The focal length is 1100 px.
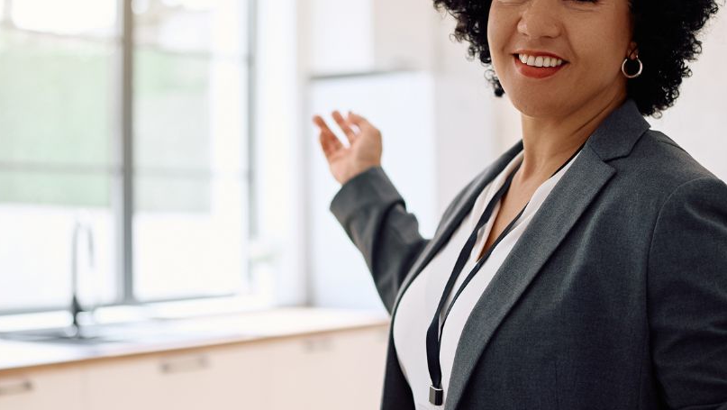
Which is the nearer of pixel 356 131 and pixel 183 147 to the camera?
pixel 356 131

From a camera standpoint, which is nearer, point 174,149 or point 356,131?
point 356,131

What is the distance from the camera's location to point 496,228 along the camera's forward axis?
4.91 ft

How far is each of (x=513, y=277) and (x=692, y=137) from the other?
3.87 m

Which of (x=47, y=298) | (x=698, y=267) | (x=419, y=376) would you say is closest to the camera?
(x=698, y=267)

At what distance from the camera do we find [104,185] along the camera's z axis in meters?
4.49

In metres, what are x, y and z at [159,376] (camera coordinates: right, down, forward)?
(-0.63, 0.53, 3.40)

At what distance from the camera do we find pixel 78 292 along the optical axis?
167 inches

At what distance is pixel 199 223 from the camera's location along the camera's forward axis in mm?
4961

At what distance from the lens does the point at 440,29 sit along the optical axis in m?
5.41

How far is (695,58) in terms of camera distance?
157 cm

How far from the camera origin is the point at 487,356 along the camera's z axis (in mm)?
1260

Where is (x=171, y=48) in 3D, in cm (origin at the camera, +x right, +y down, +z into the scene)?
(-84, -69, 478)

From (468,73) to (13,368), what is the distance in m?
2.98

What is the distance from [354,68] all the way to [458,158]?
0.63 metres

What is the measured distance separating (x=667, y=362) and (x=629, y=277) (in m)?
0.10

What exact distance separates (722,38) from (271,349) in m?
2.42

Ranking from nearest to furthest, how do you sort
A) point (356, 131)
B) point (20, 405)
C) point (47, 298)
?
point (356, 131) → point (20, 405) → point (47, 298)

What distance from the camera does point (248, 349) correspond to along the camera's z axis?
373 cm

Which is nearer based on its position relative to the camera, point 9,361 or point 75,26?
point 9,361

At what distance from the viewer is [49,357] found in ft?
10.2

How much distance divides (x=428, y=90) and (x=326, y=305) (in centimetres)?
112

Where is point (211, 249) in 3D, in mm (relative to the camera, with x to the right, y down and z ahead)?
(-699, 202, 5023)
